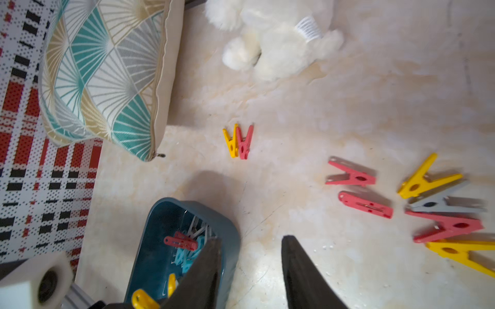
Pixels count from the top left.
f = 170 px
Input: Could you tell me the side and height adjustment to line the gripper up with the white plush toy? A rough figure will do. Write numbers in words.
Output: three centimetres to the right; eleven centimetres up
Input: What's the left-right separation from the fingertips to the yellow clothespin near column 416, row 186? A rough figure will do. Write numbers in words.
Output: eighteen centimetres to the right
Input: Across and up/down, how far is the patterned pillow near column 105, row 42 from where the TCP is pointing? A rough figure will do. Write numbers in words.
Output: twenty-three centimetres to the left; eleven centimetres up
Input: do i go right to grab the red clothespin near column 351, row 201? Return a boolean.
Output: true
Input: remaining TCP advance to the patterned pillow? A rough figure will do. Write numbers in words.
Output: twenty-four centimetres
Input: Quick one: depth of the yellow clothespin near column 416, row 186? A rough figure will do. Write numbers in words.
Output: nineteen centimetres
